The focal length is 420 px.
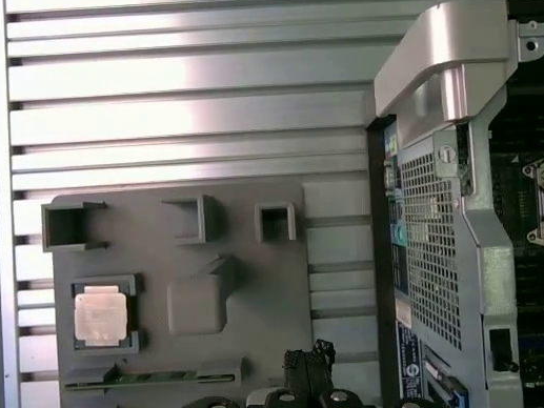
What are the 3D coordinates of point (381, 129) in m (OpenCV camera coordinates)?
(0.092, -0.062, 0.347)

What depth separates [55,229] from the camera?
0.334m

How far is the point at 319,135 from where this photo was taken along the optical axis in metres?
0.367

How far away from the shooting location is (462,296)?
0.213 m

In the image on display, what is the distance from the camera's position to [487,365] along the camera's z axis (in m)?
0.193

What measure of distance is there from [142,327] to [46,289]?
3.66 inches

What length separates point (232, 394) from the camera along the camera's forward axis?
350 millimetres

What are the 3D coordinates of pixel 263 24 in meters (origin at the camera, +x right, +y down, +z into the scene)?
(-0.007, -0.160, 0.370)

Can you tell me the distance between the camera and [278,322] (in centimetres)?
35.8

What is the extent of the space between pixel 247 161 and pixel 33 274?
214 millimetres

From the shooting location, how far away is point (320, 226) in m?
0.366

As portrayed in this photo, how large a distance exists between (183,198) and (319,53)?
17.6cm

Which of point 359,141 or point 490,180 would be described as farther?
point 359,141

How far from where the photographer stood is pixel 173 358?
35.8cm

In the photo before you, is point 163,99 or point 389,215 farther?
point 163,99

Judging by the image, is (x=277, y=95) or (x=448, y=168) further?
(x=277, y=95)

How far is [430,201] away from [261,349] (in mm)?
196

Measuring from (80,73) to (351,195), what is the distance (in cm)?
26.4

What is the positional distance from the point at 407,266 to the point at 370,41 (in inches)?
7.92

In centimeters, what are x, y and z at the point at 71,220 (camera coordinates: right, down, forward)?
(-17.0, 1.4, 35.6)

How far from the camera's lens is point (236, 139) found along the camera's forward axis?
368 millimetres
